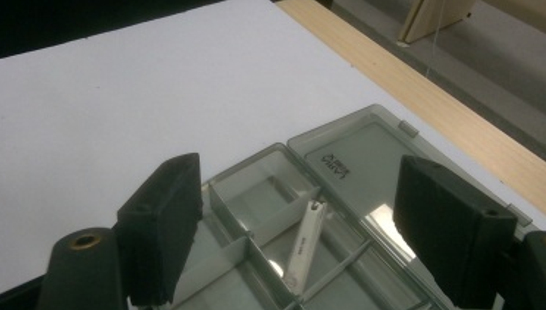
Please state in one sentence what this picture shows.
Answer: The picture shows two dark gripper fingers positioned over an open, transparent compartment box on a white surface.
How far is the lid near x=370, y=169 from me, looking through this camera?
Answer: Estimated at 0.281 m.
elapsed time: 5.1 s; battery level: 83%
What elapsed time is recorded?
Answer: 5.1 seconds
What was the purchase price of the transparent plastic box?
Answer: The price of the box cannot be determined from the photograph.
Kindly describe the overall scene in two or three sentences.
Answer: A pair of dark gripper fingers extends into the foreground above a white surface with a light wooden edge. Between them is a clear, greyish plastic box with several compartments, its lid open and a slim, pale object resting inside. Part of the floor is visible beyond the edge of the surface.
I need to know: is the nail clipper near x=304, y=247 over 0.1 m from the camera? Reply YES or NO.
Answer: YES
